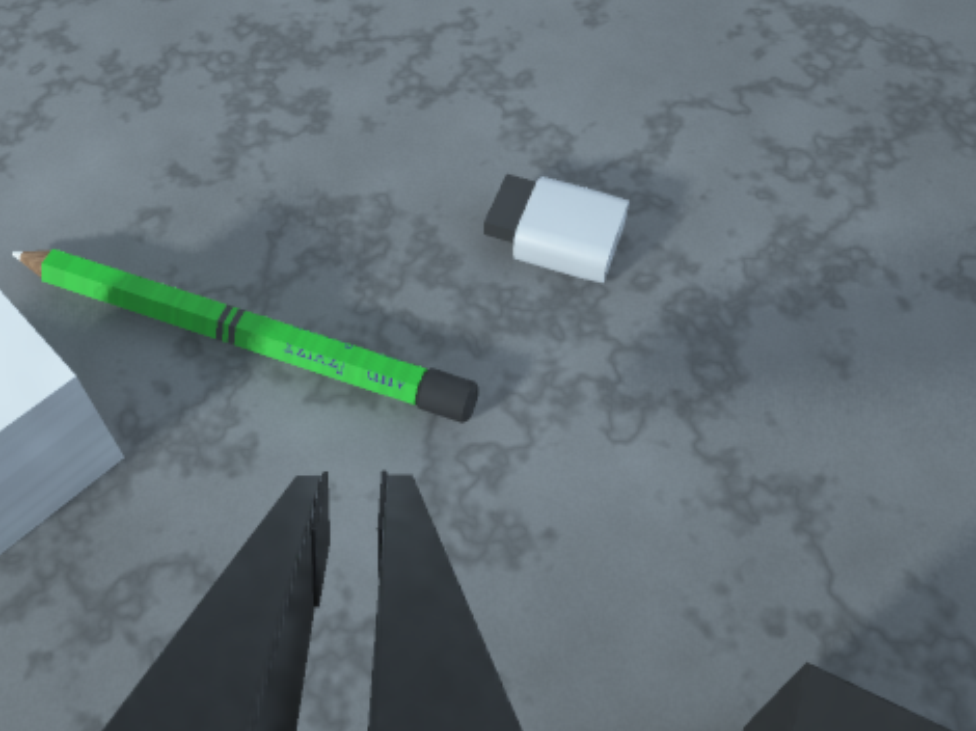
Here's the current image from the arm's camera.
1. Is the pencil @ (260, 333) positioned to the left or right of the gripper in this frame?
left
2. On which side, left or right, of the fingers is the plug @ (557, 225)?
right
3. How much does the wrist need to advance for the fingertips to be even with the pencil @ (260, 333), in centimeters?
6.1
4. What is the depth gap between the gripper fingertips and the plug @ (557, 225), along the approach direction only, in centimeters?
7.7
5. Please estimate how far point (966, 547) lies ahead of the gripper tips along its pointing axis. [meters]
0.028
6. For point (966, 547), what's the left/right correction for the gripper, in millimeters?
117 right
